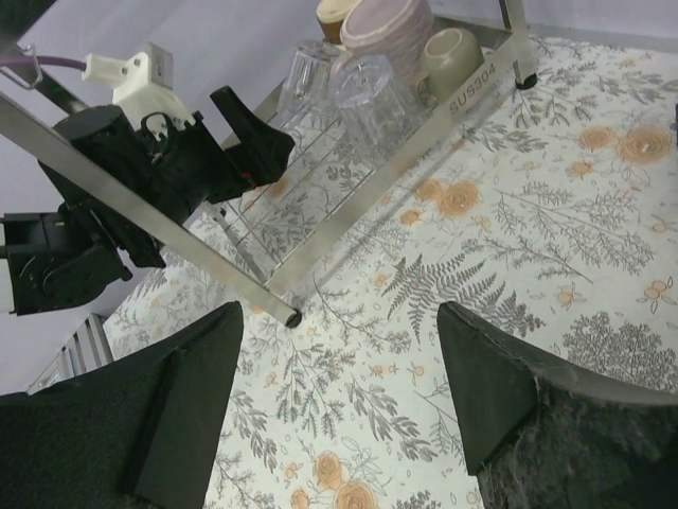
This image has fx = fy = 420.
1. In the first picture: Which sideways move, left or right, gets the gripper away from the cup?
left
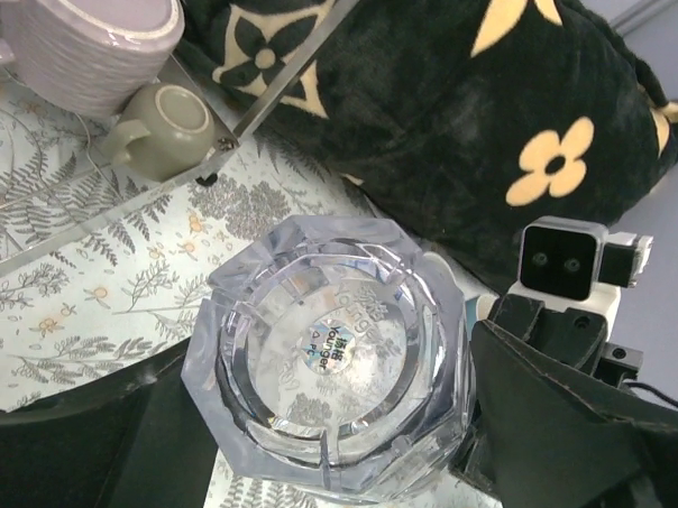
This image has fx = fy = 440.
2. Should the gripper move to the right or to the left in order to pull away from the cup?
right
